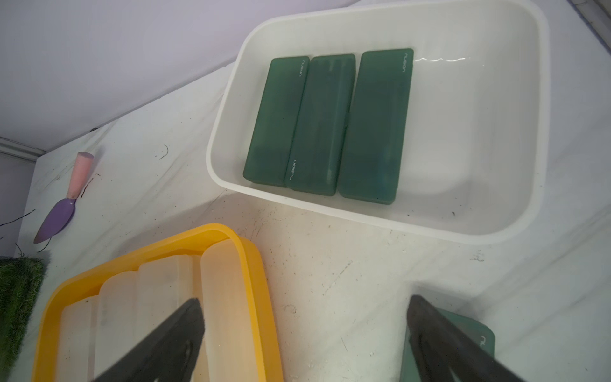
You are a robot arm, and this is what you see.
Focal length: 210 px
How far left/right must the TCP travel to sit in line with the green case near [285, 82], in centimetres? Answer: left: 2.9 centimetres
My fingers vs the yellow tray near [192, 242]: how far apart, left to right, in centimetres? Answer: left: 14.5 centimetres
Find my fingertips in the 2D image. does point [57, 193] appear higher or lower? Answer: higher
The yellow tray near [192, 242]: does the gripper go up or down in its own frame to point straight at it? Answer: down
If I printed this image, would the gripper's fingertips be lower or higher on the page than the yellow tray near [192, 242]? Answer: lower
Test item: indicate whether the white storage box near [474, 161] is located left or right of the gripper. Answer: right
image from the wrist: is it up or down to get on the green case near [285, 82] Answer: up
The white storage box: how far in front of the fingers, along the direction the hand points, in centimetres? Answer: 17.8 centimetres
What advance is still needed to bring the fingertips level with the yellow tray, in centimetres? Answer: 15.6 centimetres
